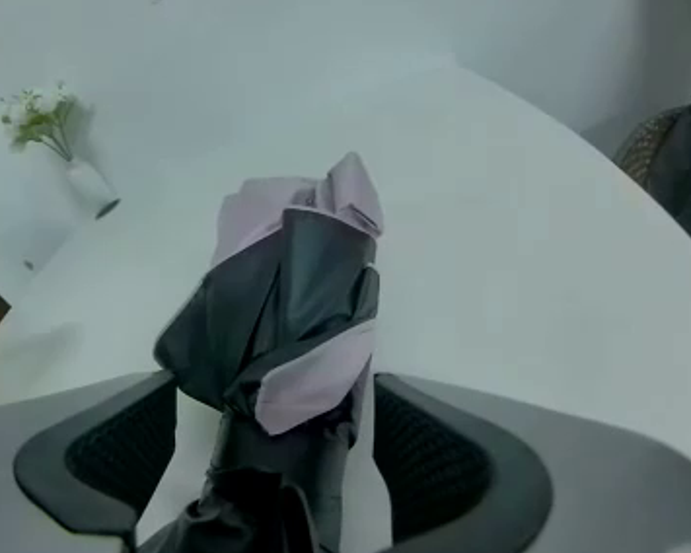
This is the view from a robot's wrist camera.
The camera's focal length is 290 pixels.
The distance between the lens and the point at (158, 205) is 37 cm.
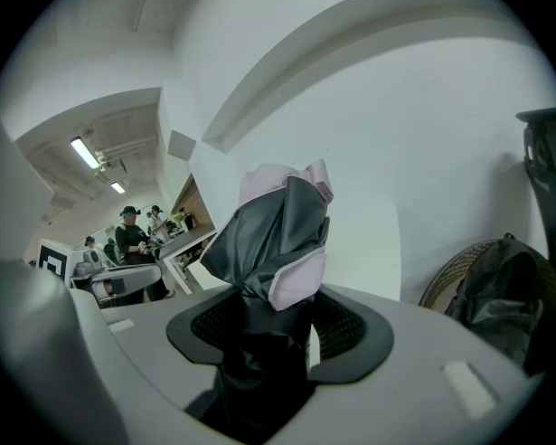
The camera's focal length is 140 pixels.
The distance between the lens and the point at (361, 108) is 36 cm.
